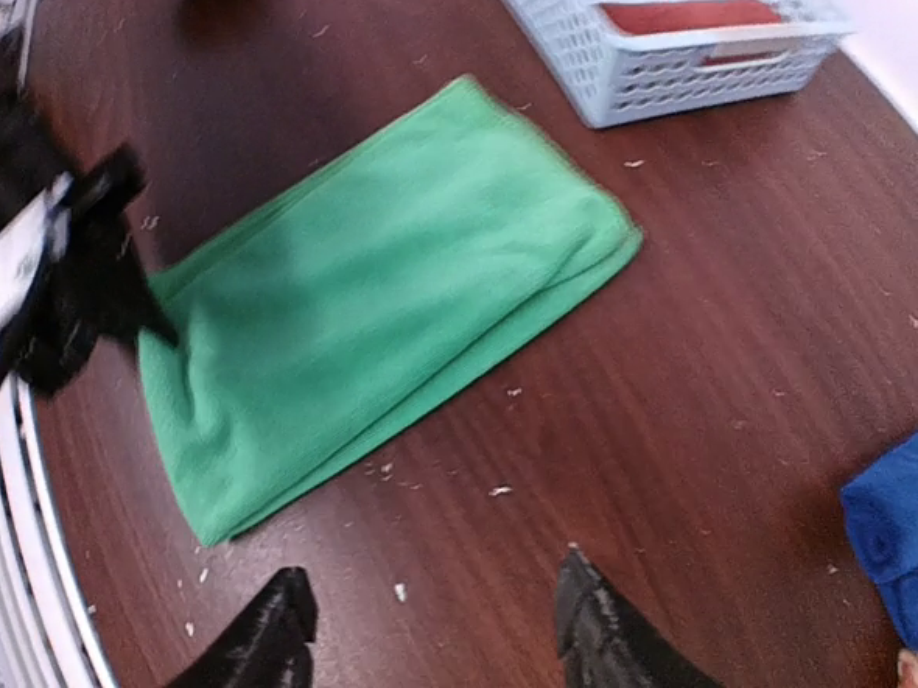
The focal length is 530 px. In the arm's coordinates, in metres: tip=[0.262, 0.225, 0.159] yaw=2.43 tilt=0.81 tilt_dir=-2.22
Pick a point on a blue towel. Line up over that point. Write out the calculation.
Blue towel: at (867, 523)
Where the gripper would land: (455, 550)
Offset right in the image ~ 0.209 m
Offset up in the image ~ -0.014 m (as if seen from straight overhead; perspective puts the point's pixel above the landing spot)
Image right, in the arm's axes = (cos(yaw), sin(yaw)) = (cos(2.43), sin(2.43)) = (-0.757, 0.653)
Image up, in the arm's axes = (-sin(yaw), cos(yaw)) = (-0.653, -0.757)
Move = offset right * image right + offset up * image up = 0.209 * (-0.757, 0.653) + (-0.014) * (-0.653, -0.757) = (-0.149, 0.147) m
New position = tip + move = (0.262, 0.225) + (-0.149, 0.147) = (0.113, 0.372) m
Distance to move = sqrt((-0.149)**2 + 0.147**2) = 0.209 m
Lined up to begin with (within 0.02 m)? 0.209 >= 0.02, so no
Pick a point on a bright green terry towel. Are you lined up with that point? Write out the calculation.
Bright green terry towel: at (335, 315)
Where the gripper would land: (455, 550)
Offset right in the image ~ -0.057 m
Offset up in the image ~ 0.115 m
Image right, in the arm's axes = (cos(yaw), sin(yaw)) = (cos(2.43), sin(2.43)) = (-0.757, 0.653)
Image up, in the arm's axes = (-sin(yaw), cos(yaw)) = (-0.653, -0.757)
Move = offset right * image right + offset up * image up = -0.057 * (-0.757, 0.653) + 0.115 * (-0.653, -0.757) = (-0.032, -0.124) m
New position = tip + move = (0.262, 0.225) + (-0.032, -0.124) = (0.230, 0.101) m
Distance to move = sqrt((-0.032)**2 + (-0.124)**2) = 0.128 m
Lined up (within 0.02 m)? 0.128 >= 0.02, so no
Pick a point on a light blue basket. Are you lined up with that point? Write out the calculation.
Light blue basket: at (618, 77)
Where the gripper would land: (455, 550)
Offset right in the image ~ 0.098 m
Offset up in the image ~ 0.230 m
Image right, in the arm's axes = (cos(yaw), sin(yaw)) = (cos(2.43), sin(2.43)) = (-0.757, 0.653)
Image up, in the arm's axes = (-sin(yaw), cos(yaw)) = (-0.653, -0.757)
Move = offset right * image right + offset up * image up = 0.098 * (-0.757, 0.653) + 0.230 * (-0.653, -0.757) = (-0.224, -0.110) m
New position = tip + move = (0.262, 0.225) + (-0.224, -0.110) = (0.038, 0.115) m
Distance to move = sqrt((-0.224)**2 + (-0.110)**2) = 0.250 m
Lined up (within 0.02 m)? 0.250 >= 0.02, so no
